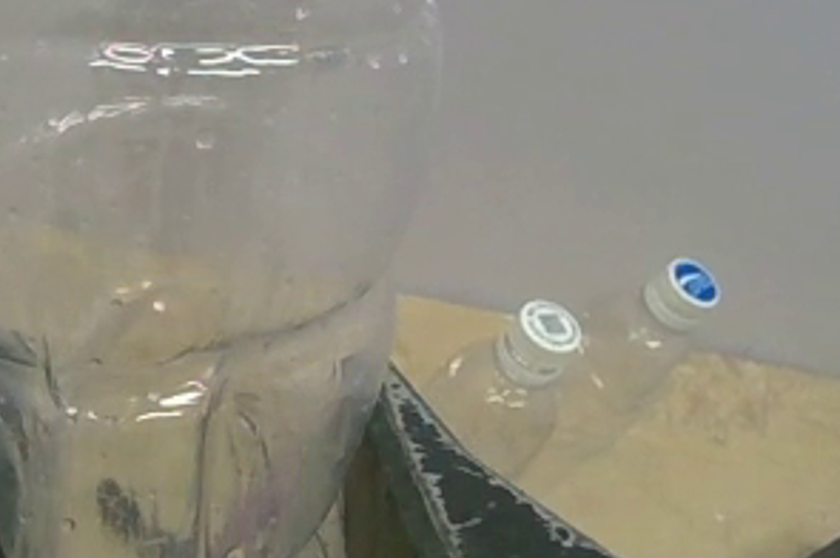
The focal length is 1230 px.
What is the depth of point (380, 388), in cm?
12.5
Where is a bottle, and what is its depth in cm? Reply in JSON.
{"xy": [496, 382], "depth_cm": 55.8}
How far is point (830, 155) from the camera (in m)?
0.787
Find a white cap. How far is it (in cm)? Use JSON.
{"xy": [681, 291], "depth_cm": 60.5}
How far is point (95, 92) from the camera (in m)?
0.105
